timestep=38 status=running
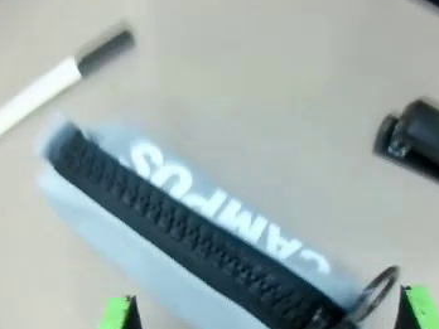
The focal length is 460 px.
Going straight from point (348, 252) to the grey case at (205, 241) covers 13.0cm.
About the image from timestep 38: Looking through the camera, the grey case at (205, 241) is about 23.0cm away.
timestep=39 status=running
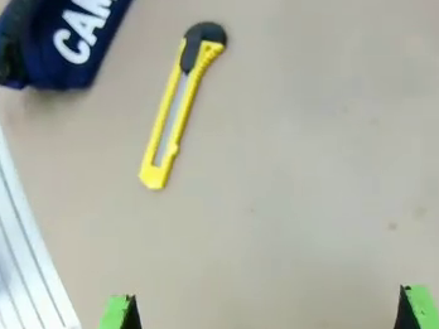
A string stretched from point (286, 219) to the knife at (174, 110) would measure 12.8cm.
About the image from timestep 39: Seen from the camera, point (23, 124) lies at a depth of 41.6cm.
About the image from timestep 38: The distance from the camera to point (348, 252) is 31.1cm.
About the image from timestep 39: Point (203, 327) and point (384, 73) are 24.5cm apart.
